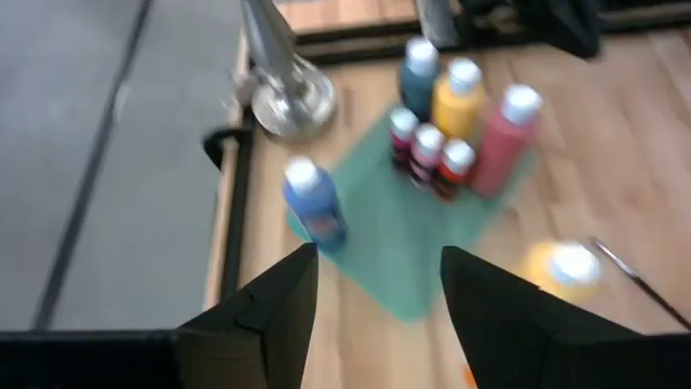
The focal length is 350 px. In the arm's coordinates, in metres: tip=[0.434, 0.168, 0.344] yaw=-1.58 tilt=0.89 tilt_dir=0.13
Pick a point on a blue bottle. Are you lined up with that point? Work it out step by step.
Blue bottle: at (314, 203)
Spot straight below the gripper: (408, 360)
Error right in the image ≈ -0.074 m
Error up in the image ≈ 0.122 m
Image right, in the arm's axes = (cos(yaw), sin(yaw)) = (cos(-1.58), sin(-1.58)) = (-0.009, -1.000)
Image up, in the arm's axes = (-sin(yaw), cos(yaw)) = (1.000, -0.009)
Move = error right × image right + error up × image up = -0.074 × (-0.009, -1.000) + 0.122 × (1.000, -0.009) = (0.123, 0.073) m
Goal = tip + move = (0.434, 0.168) + (0.123, 0.073) = (0.557, 0.241) m
Length of the move = √(0.123² + 0.073²) = 0.143 m
Lined up (within 0.02 m)? 0.143 ≥ 0.02, so no
